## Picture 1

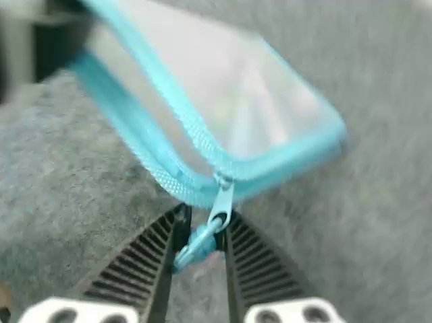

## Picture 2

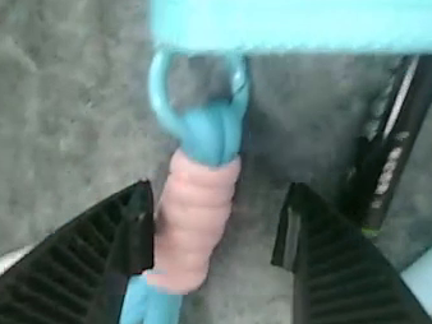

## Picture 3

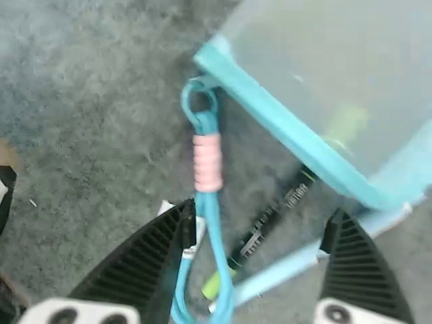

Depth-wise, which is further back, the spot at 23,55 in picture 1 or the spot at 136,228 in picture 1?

spot at 136,228 in picture 1

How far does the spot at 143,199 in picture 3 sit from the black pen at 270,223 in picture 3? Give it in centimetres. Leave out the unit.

7.5

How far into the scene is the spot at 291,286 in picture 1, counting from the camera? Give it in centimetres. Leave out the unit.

8.6

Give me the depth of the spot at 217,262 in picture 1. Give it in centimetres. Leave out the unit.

23.3

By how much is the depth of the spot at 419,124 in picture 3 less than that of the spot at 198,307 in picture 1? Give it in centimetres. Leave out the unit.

5.0

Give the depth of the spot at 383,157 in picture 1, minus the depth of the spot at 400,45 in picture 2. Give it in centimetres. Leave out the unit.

19.0

